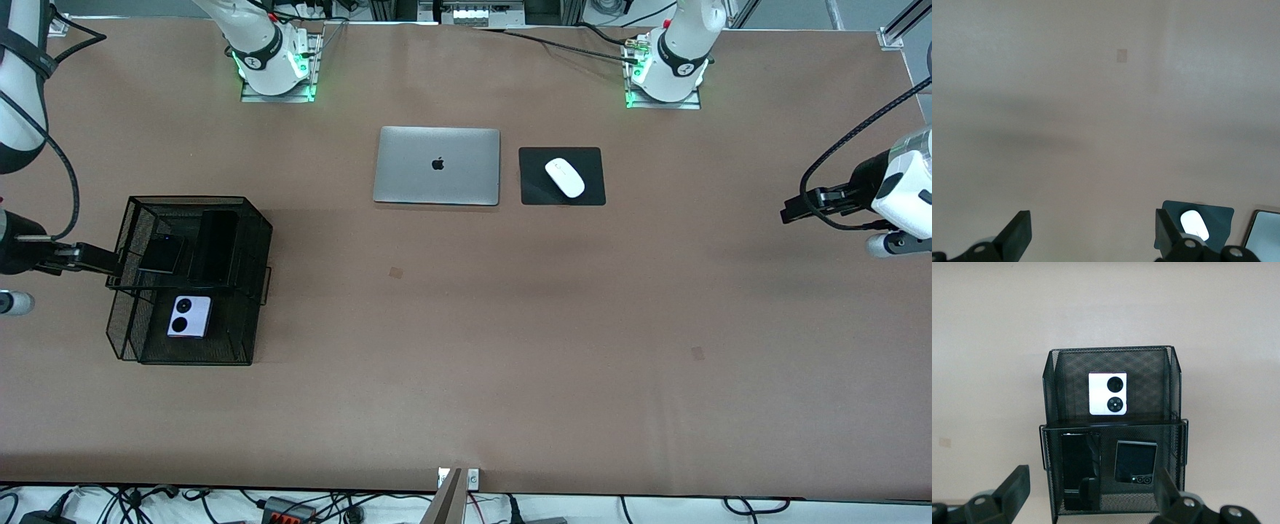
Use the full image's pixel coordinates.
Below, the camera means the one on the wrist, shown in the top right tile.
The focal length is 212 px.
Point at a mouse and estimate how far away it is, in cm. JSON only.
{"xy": [1194, 223], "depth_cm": 57.0}
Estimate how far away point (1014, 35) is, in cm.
47.6
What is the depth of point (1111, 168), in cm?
55.9
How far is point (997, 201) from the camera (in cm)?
58.3
